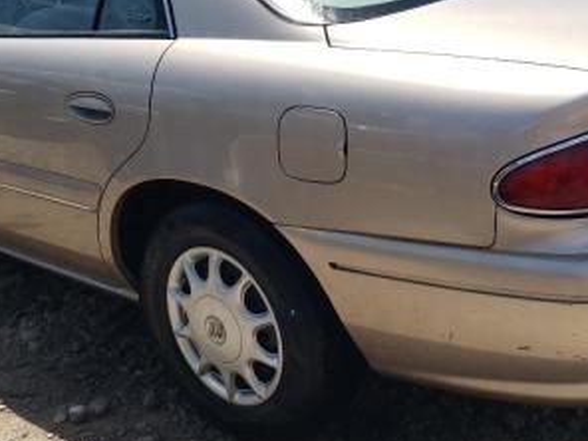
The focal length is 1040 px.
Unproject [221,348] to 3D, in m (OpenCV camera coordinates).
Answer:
(-0.20, 0.36, 2.96)

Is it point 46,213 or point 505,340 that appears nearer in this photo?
point 505,340

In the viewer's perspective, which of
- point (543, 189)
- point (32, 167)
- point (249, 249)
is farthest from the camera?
point (32, 167)

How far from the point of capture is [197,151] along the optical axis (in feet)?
8.91

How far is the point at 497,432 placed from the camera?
2.99m

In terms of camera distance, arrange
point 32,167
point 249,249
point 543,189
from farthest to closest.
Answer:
point 32,167 > point 249,249 > point 543,189

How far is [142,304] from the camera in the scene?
3127mm

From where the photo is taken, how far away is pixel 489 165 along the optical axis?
7.24ft

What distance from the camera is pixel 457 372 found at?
2.48 metres

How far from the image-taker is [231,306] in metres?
2.85

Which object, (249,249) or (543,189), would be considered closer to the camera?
(543,189)

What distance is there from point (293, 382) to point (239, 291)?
280mm

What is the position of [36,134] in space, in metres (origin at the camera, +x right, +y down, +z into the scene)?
(-0.79, -0.27, 3.20)

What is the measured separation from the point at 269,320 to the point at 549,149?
3.14 ft

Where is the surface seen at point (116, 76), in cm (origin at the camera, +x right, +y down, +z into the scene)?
(-50, -41, 292)

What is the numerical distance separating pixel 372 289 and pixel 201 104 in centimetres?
66

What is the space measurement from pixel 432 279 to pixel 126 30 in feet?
4.02

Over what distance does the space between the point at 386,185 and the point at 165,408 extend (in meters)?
1.30

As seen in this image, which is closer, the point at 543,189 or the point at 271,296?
the point at 543,189

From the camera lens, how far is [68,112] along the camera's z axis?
121 inches

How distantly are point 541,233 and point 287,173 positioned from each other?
642mm

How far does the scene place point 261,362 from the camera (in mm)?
2887

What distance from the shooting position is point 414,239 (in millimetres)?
2362
